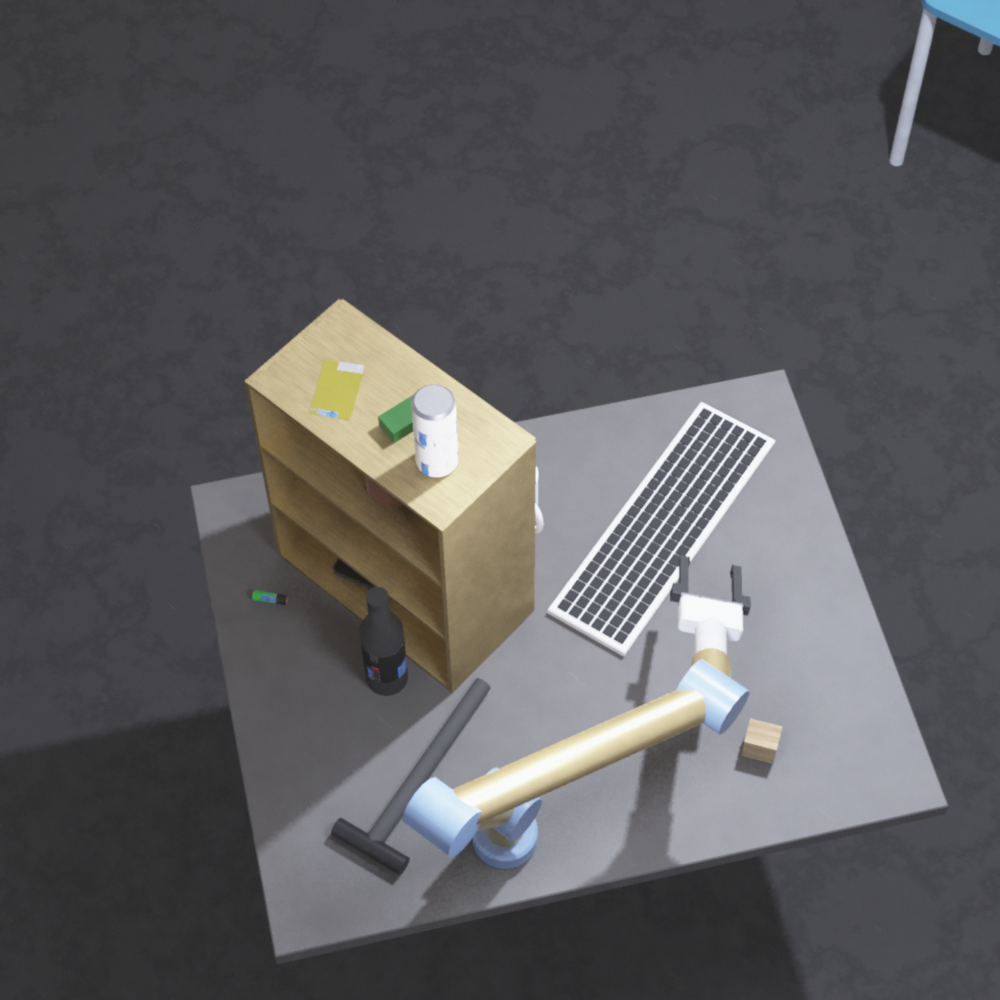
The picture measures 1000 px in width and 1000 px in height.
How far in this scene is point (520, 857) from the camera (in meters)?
2.760

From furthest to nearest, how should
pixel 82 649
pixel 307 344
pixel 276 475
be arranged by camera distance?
pixel 82 649
pixel 276 475
pixel 307 344

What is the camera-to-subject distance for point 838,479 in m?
3.863

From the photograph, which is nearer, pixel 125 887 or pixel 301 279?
pixel 125 887

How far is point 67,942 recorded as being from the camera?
339.7 centimetres

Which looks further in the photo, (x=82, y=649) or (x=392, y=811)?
(x=82, y=649)

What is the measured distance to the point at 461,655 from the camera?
2.863 m

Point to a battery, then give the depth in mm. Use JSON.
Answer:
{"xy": [270, 597], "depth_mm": 2994}

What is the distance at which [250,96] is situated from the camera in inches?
172.71

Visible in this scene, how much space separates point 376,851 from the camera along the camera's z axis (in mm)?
2772

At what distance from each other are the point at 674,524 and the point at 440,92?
1.657m

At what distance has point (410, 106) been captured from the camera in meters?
4.368

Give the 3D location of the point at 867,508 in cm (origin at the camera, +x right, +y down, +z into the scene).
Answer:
(67.9, 1.6, 382.9)

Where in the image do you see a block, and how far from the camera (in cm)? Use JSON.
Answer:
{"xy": [761, 741], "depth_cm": 283.3}

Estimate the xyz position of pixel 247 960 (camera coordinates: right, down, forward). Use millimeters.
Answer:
(-411, 750, 3378)

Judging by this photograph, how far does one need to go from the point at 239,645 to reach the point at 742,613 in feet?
2.362

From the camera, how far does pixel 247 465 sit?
3.891 m

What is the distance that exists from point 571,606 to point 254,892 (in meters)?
0.848

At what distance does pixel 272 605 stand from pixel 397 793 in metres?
0.361
